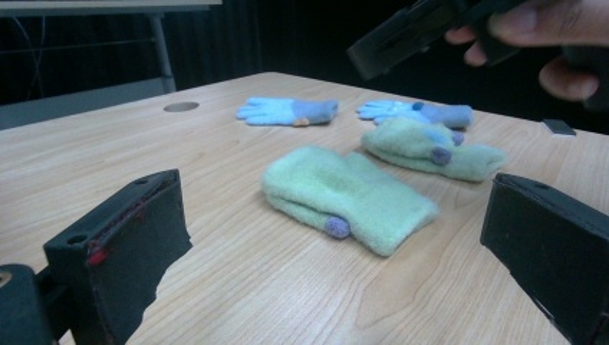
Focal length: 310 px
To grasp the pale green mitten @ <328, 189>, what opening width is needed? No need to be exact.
11 cm
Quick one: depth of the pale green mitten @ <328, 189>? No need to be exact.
22 cm
